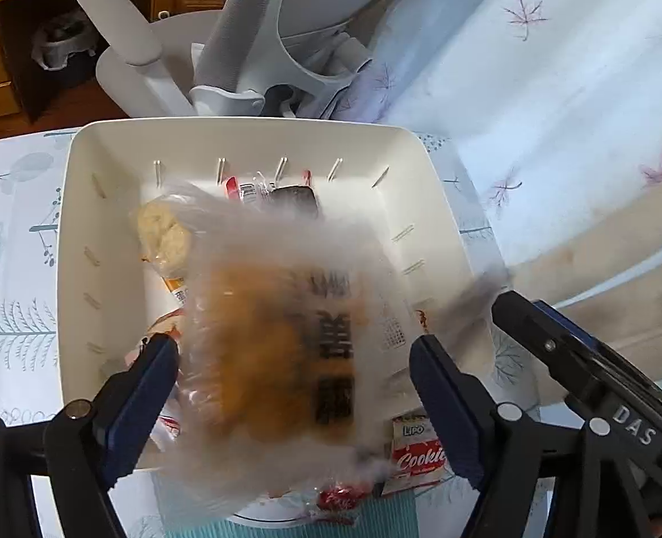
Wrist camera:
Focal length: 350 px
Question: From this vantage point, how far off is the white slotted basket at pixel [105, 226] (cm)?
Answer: 25.7 cm

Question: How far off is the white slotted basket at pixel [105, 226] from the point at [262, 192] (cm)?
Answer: 15.0 cm

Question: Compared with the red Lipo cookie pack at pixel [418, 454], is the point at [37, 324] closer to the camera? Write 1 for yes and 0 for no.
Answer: 1

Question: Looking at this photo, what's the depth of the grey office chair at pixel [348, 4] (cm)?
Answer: 44.7 cm

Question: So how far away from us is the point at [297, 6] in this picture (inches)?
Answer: 13.3 in

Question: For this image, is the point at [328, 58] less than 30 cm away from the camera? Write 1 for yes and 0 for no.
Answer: 0

